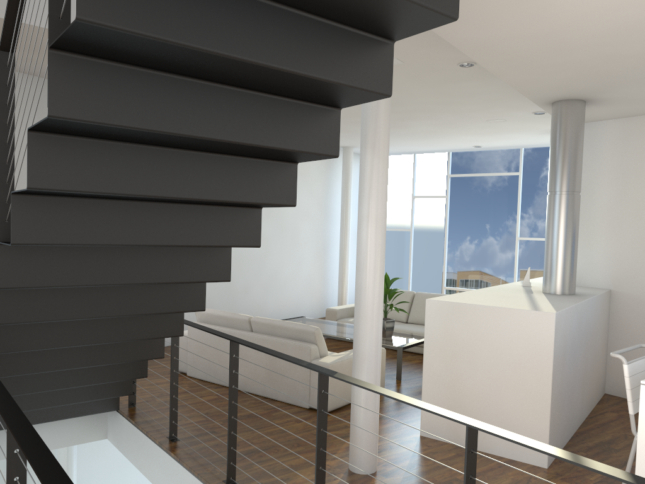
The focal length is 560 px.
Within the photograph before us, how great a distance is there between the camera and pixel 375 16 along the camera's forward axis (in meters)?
1.51

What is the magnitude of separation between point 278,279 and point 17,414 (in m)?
5.57

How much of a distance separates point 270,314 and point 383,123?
4.56m

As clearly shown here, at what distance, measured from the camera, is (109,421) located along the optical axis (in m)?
3.89

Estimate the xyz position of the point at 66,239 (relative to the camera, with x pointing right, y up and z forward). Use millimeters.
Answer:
(-850, 56, 1855)

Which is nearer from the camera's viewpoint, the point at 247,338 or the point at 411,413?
the point at 411,413

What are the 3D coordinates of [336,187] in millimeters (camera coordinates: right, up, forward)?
(204, 995, 8038)

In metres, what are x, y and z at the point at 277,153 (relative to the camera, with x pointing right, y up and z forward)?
(-0.15, 0.34, 1.87)

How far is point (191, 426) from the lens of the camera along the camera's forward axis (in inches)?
136

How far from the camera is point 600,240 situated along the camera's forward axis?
14.9 feet

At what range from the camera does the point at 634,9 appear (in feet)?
7.62

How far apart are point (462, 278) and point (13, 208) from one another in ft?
22.4

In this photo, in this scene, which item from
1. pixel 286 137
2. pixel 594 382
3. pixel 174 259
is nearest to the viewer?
pixel 286 137

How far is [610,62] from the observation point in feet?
9.93

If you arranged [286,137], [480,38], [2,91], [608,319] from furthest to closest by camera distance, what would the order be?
1. [608,319]
2. [480,38]
3. [2,91]
4. [286,137]

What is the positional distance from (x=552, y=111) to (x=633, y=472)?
2.40 metres

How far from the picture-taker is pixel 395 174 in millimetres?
8487

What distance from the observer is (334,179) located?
7.98m

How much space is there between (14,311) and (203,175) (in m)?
1.01

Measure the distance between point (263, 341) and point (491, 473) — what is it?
6.03 ft

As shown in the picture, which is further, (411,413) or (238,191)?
(411,413)

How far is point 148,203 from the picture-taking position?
2021 millimetres

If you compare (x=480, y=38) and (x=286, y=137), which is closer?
(x=286, y=137)
